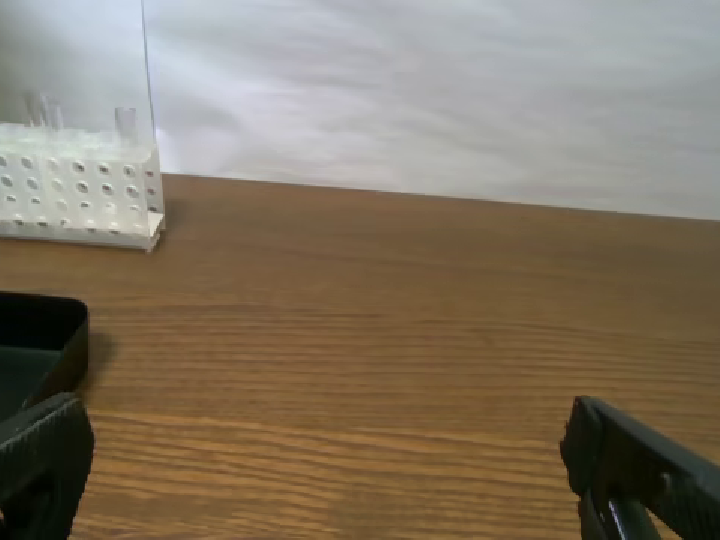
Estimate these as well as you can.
point (474, 69)/point (164, 293) closer to camera: point (164, 293)
depth order point (365, 285) vs point (32, 107) - farther: point (32, 107)
closer to viewer point (339, 215) vs point (62, 342): point (62, 342)
camera depth of point (374, 258) (inches): 19.2
